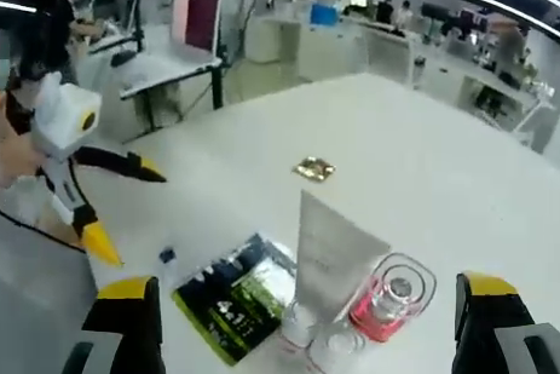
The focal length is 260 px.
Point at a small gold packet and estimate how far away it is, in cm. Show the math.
Pixel: (312, 168)
Edge pixels: (301, 162), (328, 176)
Apparent size = √((328 - 301)² + (176 - 162)²) = 30 px
True size ≈ 5.9 cm
Distance from the camera = focal length · true size / apparent size = 260 · 5.9 / 30 = 51.1 cm
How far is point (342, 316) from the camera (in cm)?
15.5
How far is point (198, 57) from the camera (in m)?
0.577
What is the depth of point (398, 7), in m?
4.502
